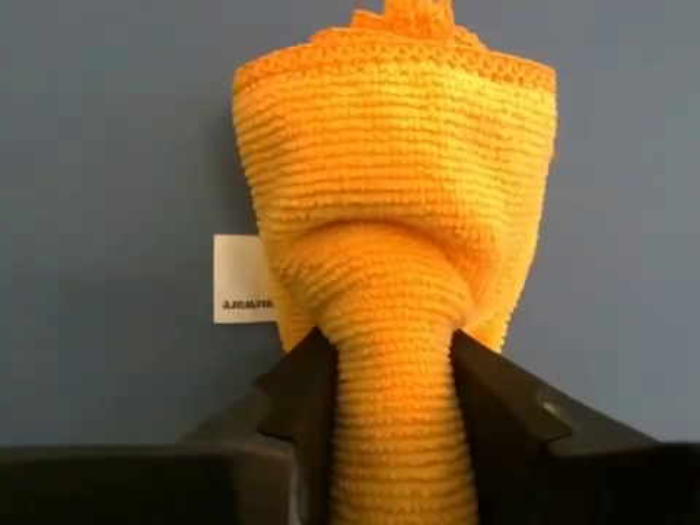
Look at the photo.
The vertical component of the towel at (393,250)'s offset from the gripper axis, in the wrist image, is 0.03 metres up.
